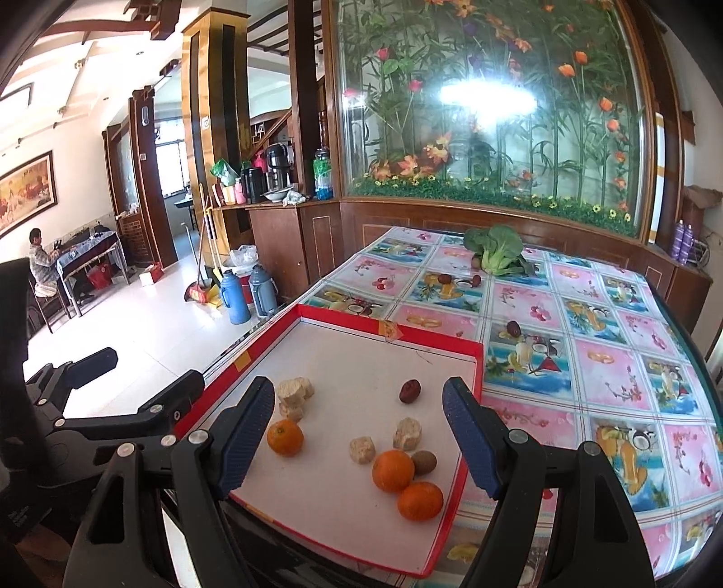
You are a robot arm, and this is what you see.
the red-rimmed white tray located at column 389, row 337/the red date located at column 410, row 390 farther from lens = the red-rimmed white tray
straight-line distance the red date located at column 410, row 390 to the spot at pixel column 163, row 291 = 291.9 cm
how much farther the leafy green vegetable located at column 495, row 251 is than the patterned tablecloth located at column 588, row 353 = 20.5 cm
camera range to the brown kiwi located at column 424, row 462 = 19.3 cm
